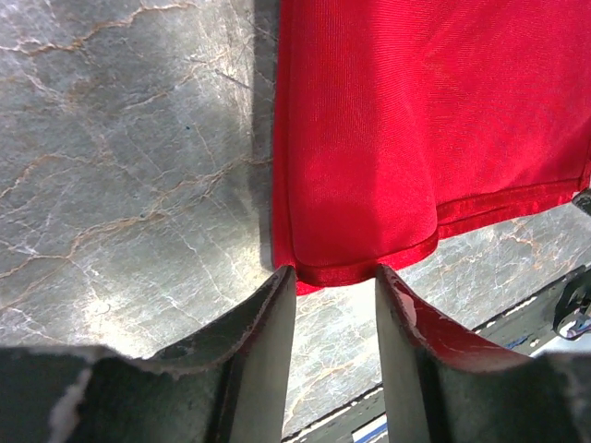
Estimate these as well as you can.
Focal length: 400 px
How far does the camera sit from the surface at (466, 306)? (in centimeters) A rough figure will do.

The depth is 29 cm.

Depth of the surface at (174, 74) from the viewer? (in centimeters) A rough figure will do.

That's 12 cm.

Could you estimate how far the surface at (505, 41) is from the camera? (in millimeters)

That's 163 mm.

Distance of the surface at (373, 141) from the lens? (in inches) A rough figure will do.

The surface at (373, 141) sits about 6 in away.

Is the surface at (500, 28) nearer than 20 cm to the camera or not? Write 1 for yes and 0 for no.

1

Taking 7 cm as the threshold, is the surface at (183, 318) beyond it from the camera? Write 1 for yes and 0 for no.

1

